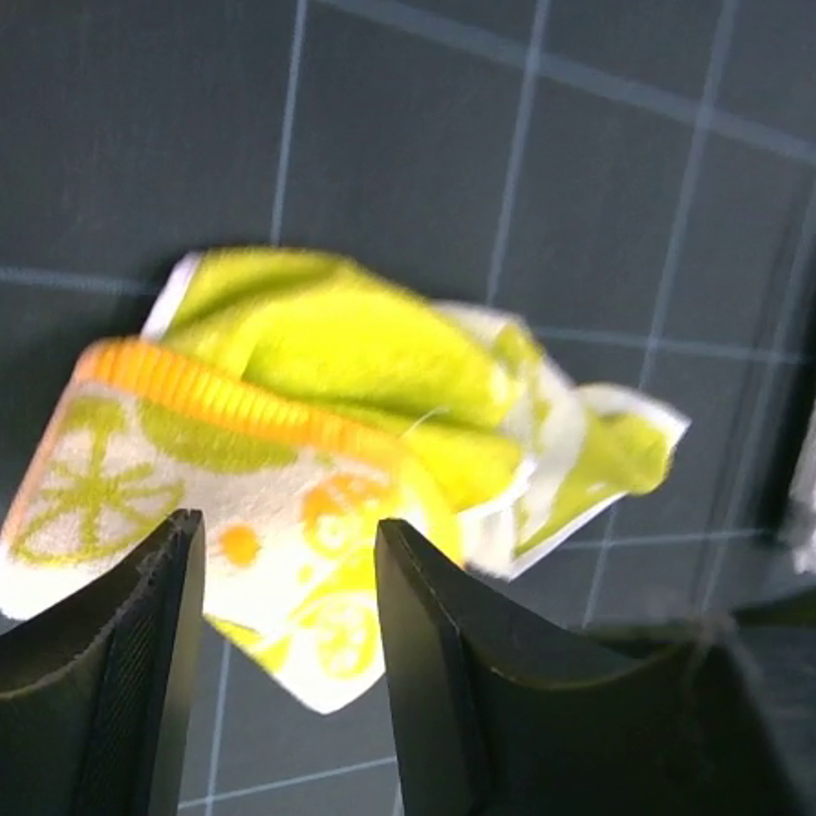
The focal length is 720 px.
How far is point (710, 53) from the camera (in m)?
0.333
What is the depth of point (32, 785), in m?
0.055
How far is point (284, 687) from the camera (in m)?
0.318
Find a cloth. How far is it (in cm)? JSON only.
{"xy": [293, 397], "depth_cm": 25.8}
